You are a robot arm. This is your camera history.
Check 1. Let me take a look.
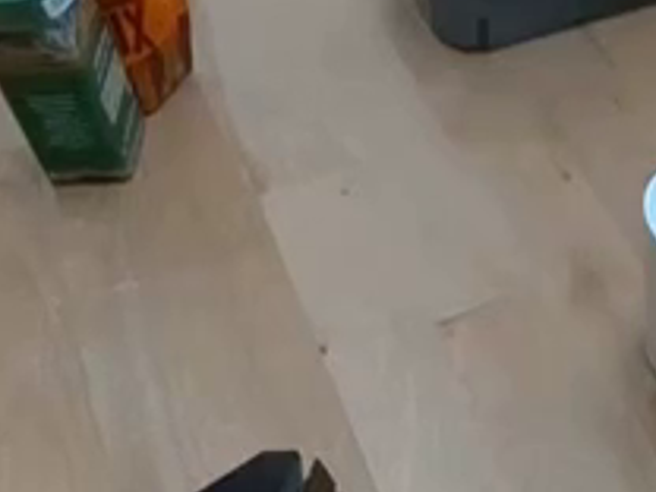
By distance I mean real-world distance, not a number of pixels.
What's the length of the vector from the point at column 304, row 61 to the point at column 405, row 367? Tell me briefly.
It comes to 19.3 centimetres.
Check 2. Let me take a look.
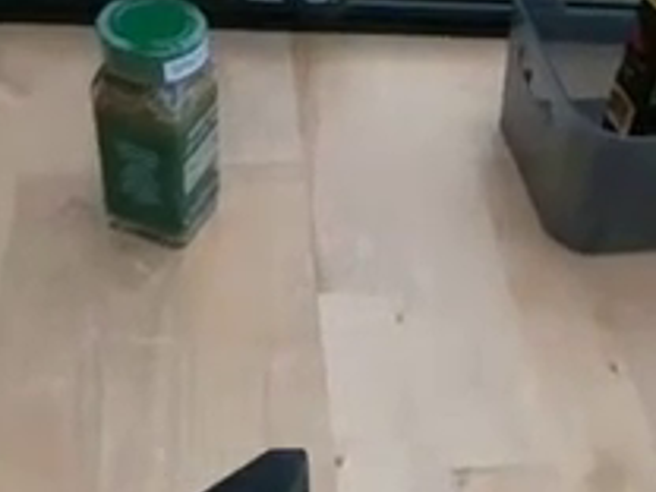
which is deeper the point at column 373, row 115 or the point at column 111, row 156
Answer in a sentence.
The point at column 373, row 115 is the more distant one.
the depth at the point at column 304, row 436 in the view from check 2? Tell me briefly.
42.3 centimetres, roughly.
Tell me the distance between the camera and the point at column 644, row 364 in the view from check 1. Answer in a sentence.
The point at column 644, row 364 in the view from check 1 sits about 39.4 centimetres away.
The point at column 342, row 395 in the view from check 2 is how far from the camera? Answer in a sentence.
The point at column 342, row 395 in the view from check 2 sits about 44.0 centimetres away.
